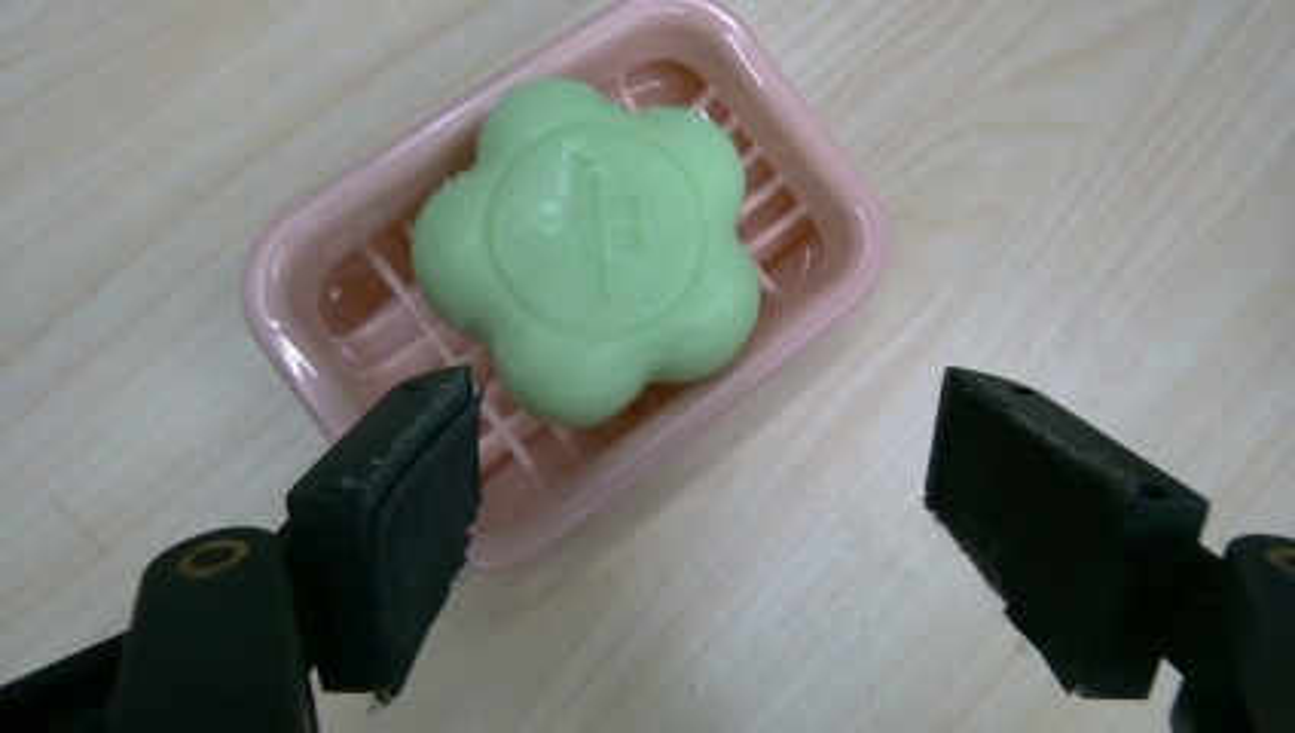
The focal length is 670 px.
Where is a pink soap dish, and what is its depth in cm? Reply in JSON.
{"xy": [349, 331], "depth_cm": 14.4}
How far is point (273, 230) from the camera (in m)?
0.133
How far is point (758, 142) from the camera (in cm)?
15.8
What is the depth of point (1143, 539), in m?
0.066
